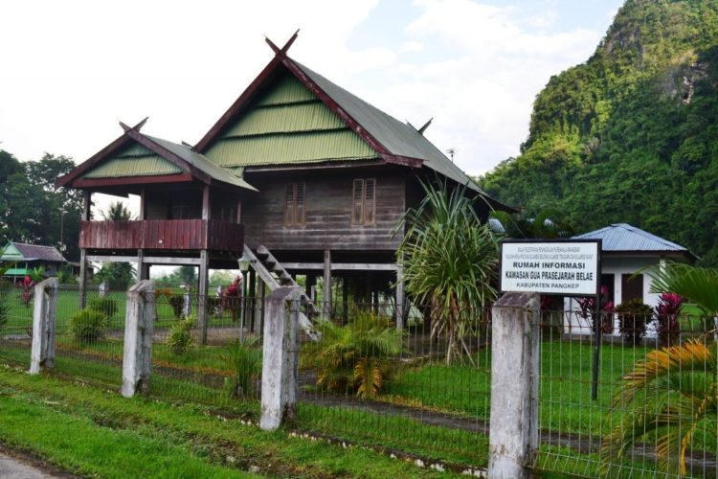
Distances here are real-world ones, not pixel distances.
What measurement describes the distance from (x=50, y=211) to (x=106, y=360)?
5783 centimetres

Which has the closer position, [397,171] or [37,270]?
[397,171]

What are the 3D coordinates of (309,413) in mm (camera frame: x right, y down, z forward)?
(-630, 2219, 7750)

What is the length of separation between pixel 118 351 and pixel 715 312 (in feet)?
29.3

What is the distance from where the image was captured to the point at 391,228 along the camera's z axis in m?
16.5

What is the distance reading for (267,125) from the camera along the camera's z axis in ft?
59.7

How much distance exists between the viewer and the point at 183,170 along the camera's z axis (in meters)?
16.4

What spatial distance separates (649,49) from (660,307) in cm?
4865

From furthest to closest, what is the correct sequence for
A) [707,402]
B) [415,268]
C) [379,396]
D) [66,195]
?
[66,195] > [415,268] > [379,396] > [707,402]

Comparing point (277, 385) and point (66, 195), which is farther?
point (66, 195)

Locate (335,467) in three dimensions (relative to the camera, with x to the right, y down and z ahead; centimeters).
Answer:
(-24, 233, 623)

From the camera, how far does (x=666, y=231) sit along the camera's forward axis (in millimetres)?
39625

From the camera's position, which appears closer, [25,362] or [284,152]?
[25,362]

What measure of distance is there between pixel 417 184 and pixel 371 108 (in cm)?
583

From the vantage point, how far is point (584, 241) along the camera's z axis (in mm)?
10078

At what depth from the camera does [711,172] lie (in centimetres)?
3894

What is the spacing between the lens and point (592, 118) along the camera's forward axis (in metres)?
53.3

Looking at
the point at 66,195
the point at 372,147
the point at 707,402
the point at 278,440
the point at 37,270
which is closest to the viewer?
the point at 707,402

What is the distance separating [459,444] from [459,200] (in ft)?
22.5

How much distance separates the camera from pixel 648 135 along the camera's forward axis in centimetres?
4641

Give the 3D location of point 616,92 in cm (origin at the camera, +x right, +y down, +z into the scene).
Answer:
(2281, -1304, 5384)

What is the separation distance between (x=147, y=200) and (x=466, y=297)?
41.1 feet

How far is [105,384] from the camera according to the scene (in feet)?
32.7
